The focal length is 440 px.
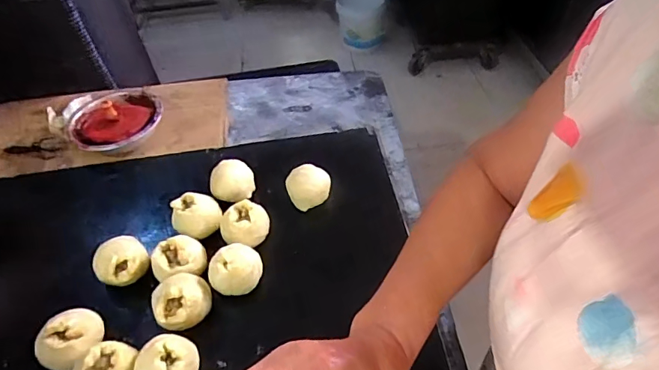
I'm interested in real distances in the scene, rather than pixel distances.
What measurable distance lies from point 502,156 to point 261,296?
0.452 metres

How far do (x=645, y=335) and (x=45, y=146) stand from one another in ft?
3.379

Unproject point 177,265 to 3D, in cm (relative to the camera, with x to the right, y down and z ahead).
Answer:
(-22.4, 11.8, 66.5)

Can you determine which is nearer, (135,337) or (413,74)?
(135,337)

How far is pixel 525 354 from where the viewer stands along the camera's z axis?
0.262 m

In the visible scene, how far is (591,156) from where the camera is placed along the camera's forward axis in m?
0.241

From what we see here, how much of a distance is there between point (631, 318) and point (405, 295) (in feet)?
0.545

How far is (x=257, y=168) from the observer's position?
2.761ft

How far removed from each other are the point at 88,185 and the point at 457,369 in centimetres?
71.5

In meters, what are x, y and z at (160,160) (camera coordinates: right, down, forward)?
(-0.325, -0.047, 0.867)

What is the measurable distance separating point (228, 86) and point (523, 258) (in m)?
0.914

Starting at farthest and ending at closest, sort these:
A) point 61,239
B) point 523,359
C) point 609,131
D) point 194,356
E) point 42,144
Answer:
point 42,144 → point 61,239 → point 194,356 → point 523,359 → point 609,131

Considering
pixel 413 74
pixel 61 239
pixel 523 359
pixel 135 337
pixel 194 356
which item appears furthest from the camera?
pixel 413 74

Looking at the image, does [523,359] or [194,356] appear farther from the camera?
[194,356]

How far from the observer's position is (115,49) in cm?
139.6

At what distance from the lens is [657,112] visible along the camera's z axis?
20.7cm

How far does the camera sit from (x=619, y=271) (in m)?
0.226

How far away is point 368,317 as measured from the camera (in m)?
0.346

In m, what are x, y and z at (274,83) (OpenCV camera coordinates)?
(-0.133, -0.247, 1.077)

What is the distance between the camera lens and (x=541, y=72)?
2.602 meters

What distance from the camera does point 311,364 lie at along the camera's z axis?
272mm

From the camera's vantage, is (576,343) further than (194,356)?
No
